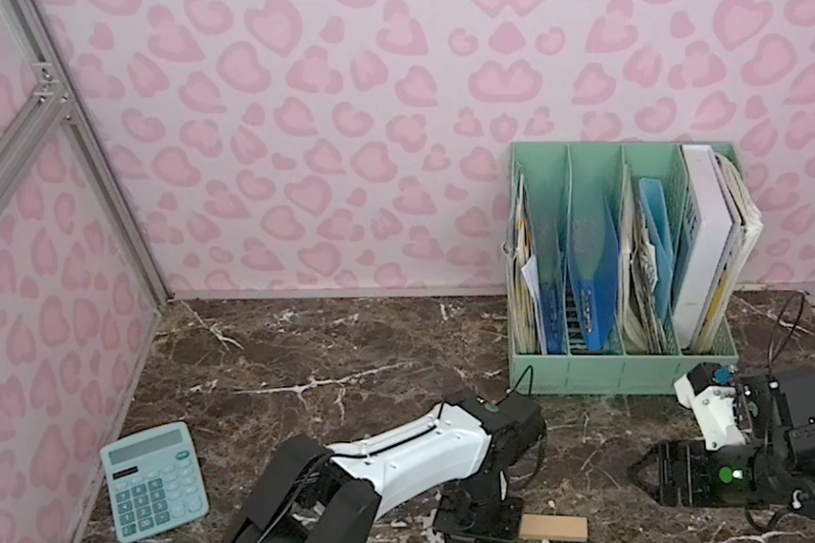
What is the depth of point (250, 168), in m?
1.090
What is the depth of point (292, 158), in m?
1.075
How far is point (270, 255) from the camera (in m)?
1.220
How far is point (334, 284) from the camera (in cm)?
127.1
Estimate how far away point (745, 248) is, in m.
0.965
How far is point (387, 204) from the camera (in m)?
1.142
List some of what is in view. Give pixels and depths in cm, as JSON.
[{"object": "blue plastic folders", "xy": [585, 297], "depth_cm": 120.3}, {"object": "teal desk calculator", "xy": [154, 483], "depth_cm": 98.2}, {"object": "clear sleeve printed paper", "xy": [530, 167], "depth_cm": 106.6}, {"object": "white thick binder", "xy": [703, 308], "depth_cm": 106.3}]
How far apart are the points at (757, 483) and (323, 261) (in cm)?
81.4
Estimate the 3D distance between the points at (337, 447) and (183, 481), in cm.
50.7
